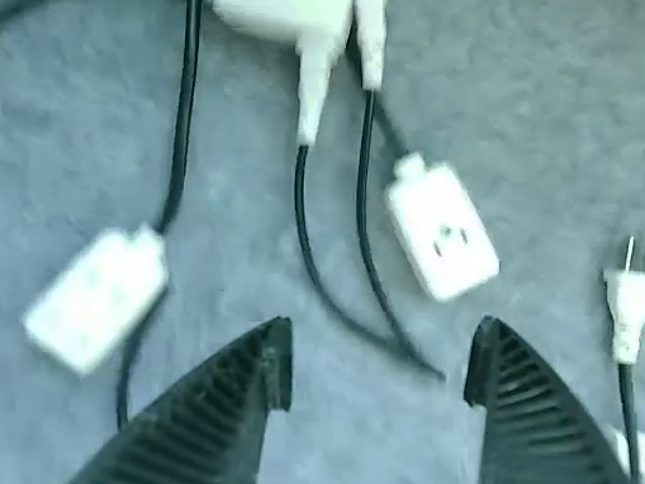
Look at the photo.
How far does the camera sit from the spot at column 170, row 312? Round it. Roughly 24 centimeters
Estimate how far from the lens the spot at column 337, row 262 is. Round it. Roughly 24 centimeters
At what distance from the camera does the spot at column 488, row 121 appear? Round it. Roughly 23 centimeters
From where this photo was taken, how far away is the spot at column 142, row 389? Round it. Roughly 24 centimeters
